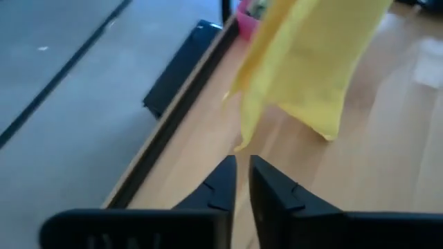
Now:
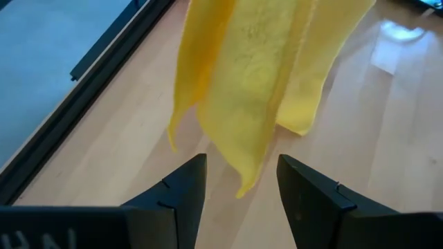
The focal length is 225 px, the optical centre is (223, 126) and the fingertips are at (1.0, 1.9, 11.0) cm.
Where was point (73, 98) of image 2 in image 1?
[163, 129]
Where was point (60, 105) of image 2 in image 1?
[155, 135]
